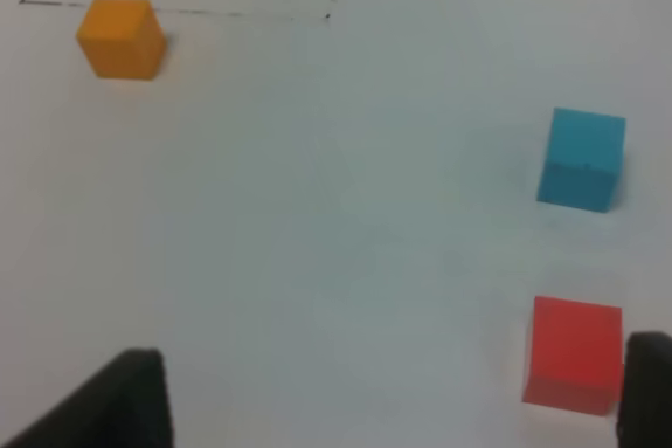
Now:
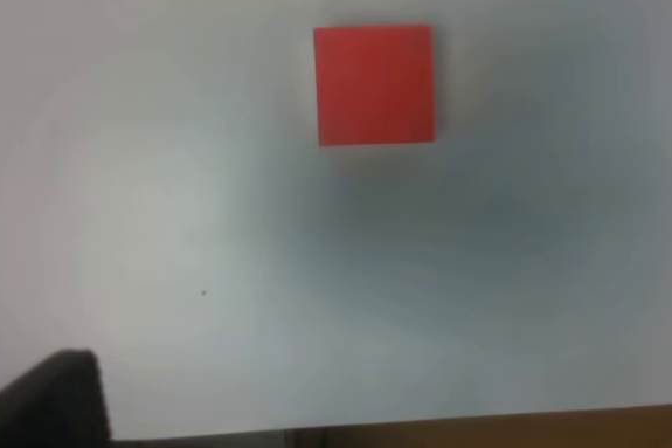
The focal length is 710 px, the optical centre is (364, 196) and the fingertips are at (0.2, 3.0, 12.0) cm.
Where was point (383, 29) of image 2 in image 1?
[586, 304]
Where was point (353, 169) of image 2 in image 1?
[544, 432]
